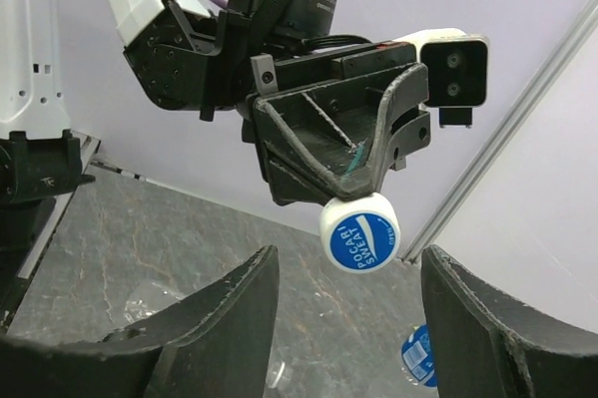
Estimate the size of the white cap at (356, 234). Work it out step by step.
Physical size ~ 2.8 cm
Endpoints: (322, 239), (399, 228)
Apparent size = sqrt((399 - 322)**2 + (239 - 228)**2) = 78 px
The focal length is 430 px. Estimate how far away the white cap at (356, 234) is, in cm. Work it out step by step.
Distance = focal length * physical size / apparent size = 430 * 2.8 / 78 = 15.4 cm
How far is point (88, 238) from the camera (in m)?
0.551
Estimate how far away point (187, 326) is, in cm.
7.9
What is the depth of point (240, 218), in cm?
77.9
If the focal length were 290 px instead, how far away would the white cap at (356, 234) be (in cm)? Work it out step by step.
Distance = focal length * physical size / apparent size = 290 * 2.8 / 78 = 10.4 cm
